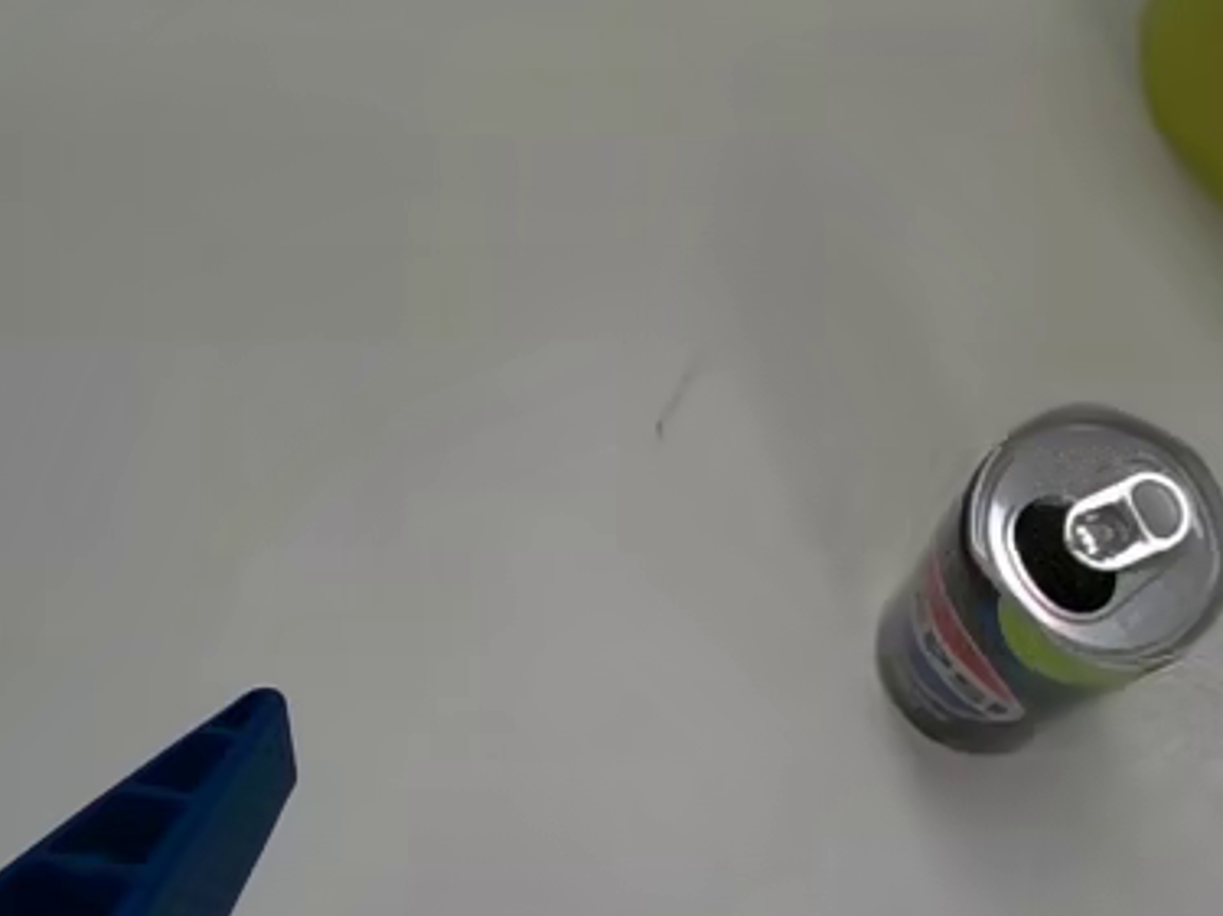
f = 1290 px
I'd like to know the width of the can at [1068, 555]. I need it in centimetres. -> 4.6
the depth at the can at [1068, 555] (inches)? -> 9.5
